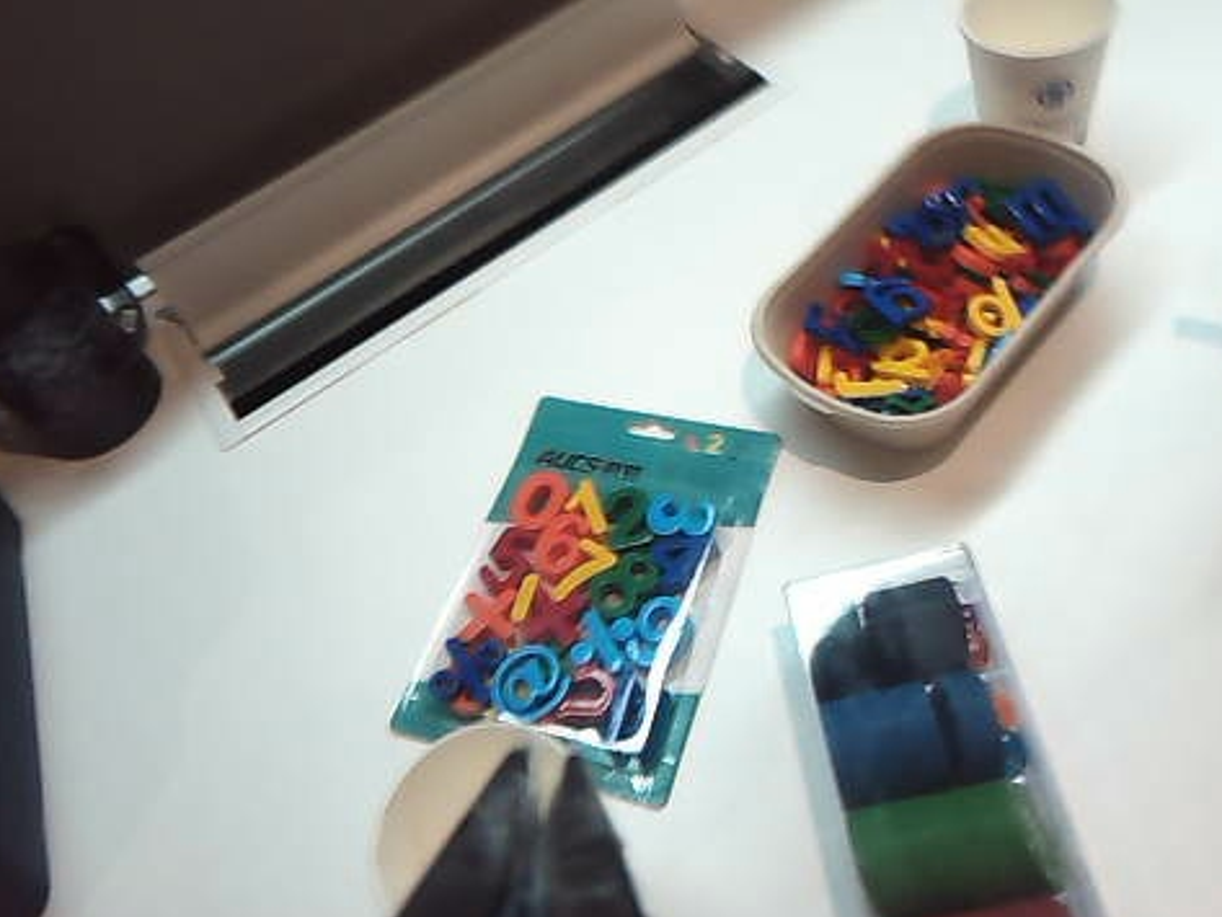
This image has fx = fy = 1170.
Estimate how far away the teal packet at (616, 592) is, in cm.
55.3
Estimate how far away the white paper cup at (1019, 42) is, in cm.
55.6
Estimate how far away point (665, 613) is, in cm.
50.4
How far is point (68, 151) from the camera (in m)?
0.634
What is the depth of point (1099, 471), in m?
0.510
